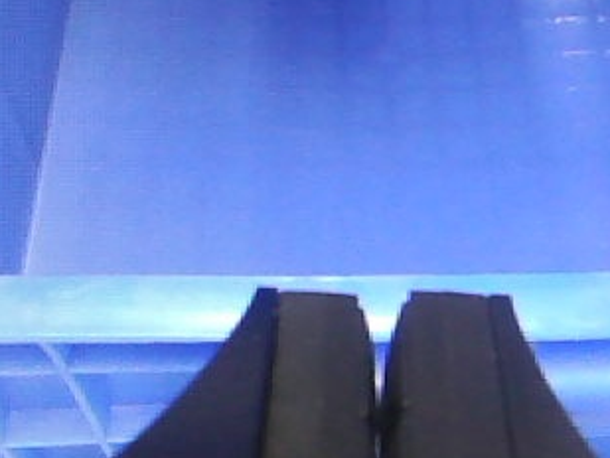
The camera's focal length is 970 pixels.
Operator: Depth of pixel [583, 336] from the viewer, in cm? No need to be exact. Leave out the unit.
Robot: 20
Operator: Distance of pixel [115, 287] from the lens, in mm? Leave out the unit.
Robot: 205
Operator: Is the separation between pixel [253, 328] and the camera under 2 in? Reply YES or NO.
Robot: NO
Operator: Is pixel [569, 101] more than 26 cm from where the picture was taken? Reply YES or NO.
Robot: YES
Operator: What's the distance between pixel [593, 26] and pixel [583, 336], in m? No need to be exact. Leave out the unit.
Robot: 0.28
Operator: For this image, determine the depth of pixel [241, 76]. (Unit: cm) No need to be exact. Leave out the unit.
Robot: 43
